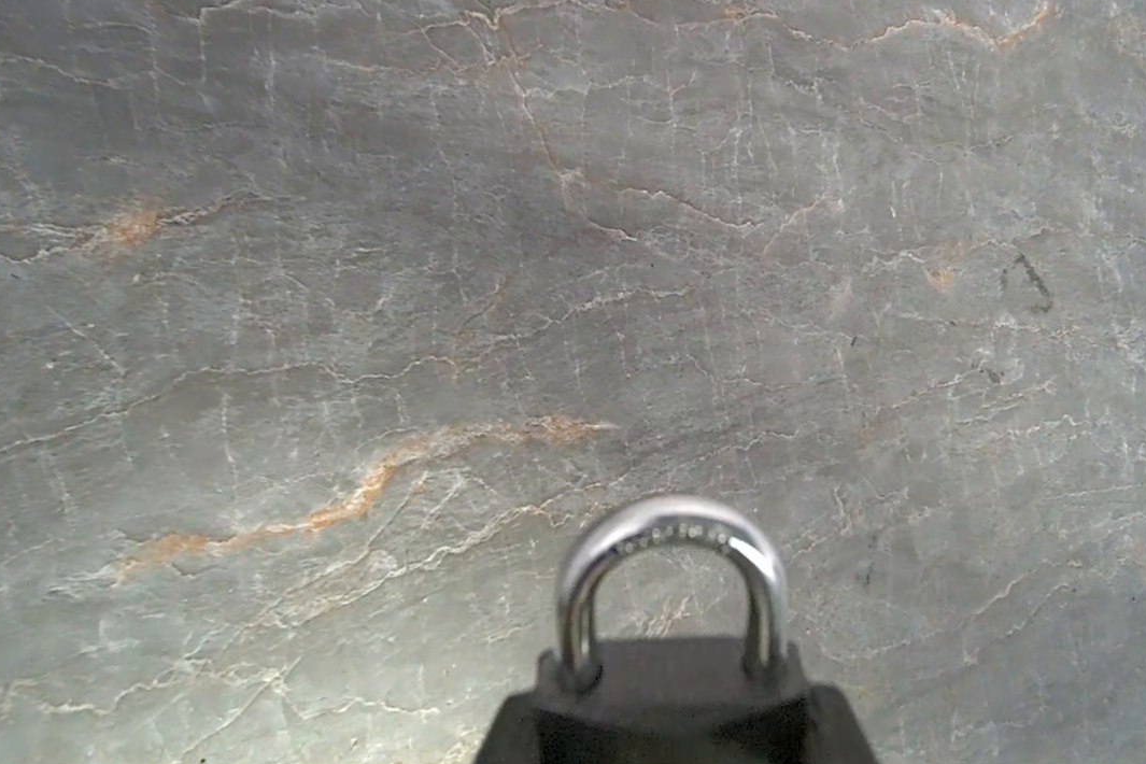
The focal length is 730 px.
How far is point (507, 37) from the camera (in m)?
0.308
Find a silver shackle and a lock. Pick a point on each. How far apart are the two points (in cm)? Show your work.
Silver shackle: at (661, 521), depth ≈ 7.9 cm
Lock: at (668, 719), depth ≈ 7.9 cm
Gap in the image plane ≈ 2.0 cm
Depth gap = 7.9 - 7.9 = 0.0 cm
Straight-line distance = √(gap in the image plane² + depth gap²) = √(2.0² + 0.0²) = 2.0 cm
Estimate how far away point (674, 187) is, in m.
0.339
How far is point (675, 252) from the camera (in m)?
0.337
